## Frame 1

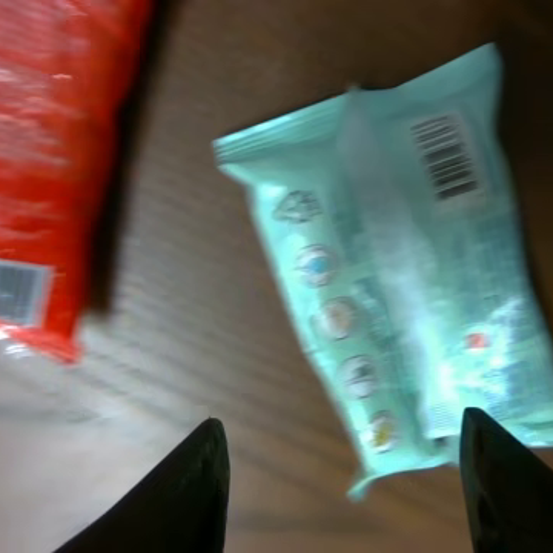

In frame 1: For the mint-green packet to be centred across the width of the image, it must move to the left.
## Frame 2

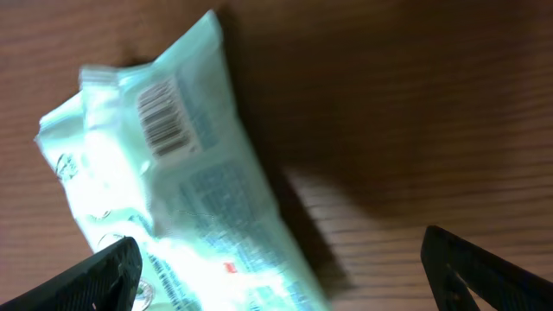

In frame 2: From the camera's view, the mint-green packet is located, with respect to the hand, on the left.
